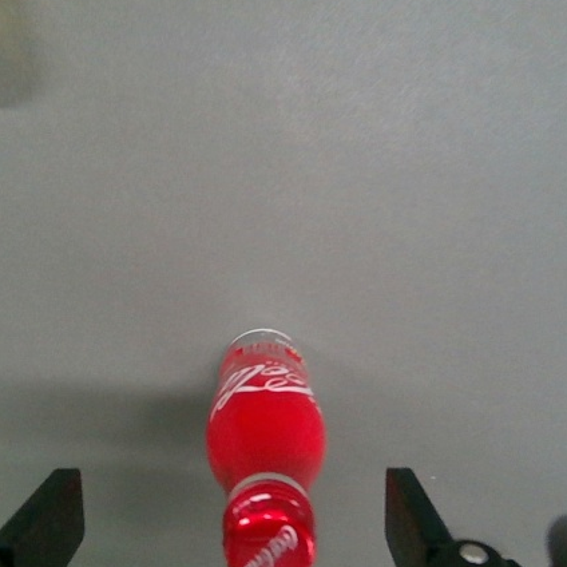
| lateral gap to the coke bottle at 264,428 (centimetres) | right by 1 |
